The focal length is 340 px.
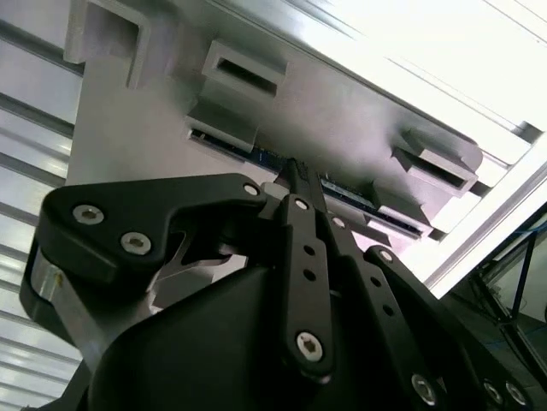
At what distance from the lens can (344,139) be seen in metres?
0.188

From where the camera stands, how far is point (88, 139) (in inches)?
7.64

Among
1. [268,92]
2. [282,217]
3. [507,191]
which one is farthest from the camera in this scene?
[507,191]

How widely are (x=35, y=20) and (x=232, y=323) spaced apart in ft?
0.612

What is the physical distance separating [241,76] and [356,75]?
62 mm

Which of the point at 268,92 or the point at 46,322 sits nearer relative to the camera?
the point at 46,322

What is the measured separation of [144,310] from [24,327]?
307mm

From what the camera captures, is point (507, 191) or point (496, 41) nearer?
point (496, 41)

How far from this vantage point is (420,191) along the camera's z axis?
0.202 metres

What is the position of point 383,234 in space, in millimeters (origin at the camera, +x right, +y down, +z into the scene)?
(71, 20, 218)

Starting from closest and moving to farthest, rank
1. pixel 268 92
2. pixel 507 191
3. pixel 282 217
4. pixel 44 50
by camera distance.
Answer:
pixel 282 217
pixel 268 92
pixel 44 50
pixel 507 191

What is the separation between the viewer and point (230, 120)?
179 millimetres

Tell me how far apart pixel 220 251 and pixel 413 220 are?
117 mm

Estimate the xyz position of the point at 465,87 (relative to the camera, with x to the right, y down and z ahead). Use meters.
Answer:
(0.101, -0.060, 0.175)

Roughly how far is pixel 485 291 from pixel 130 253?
4.252 ft

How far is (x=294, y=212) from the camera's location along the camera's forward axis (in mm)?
117

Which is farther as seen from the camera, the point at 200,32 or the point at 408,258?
the point at 408,258

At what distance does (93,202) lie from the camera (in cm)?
8.0

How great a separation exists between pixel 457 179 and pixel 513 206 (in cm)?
6.9

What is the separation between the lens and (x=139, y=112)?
18.4 cm

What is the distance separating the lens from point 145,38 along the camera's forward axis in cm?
12.9

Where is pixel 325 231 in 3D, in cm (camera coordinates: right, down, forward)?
(1.9, 1.1, 12.5)

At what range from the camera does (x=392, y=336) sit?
78 mm
